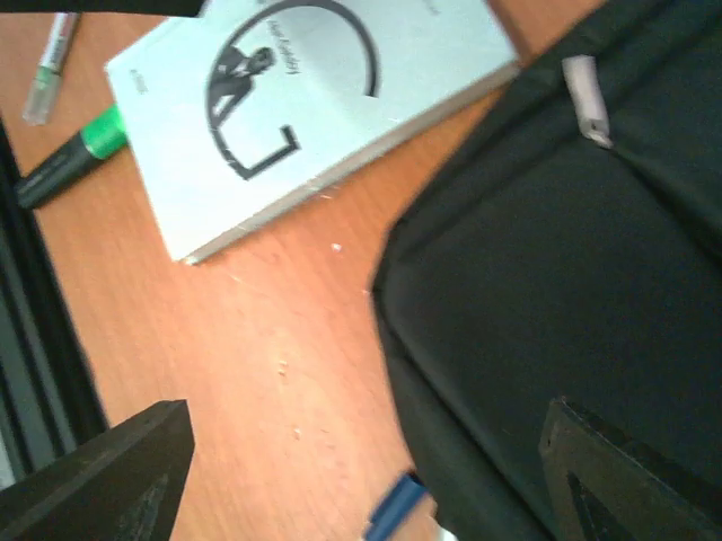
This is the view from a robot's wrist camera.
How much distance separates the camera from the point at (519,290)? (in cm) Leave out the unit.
17
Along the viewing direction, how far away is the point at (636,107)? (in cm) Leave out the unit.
16
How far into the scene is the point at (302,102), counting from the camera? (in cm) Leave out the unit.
24
